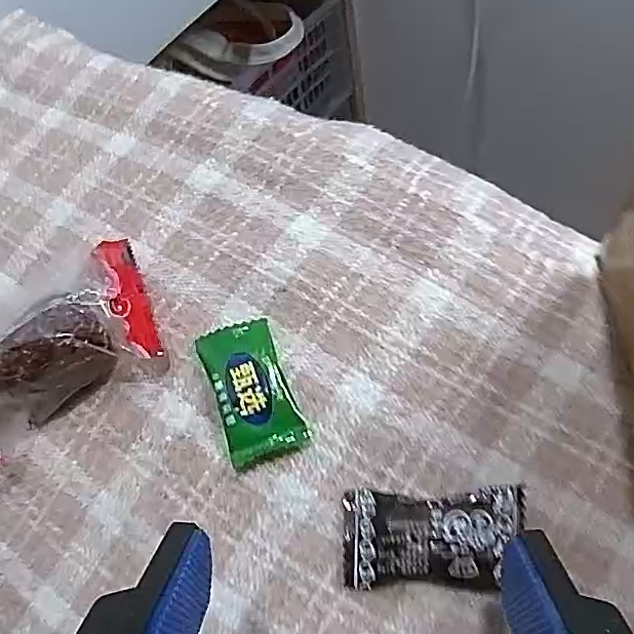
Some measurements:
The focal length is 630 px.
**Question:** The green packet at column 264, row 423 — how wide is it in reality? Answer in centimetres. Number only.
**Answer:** 2.2

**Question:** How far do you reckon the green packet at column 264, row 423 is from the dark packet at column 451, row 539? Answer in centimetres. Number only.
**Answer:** 6.4

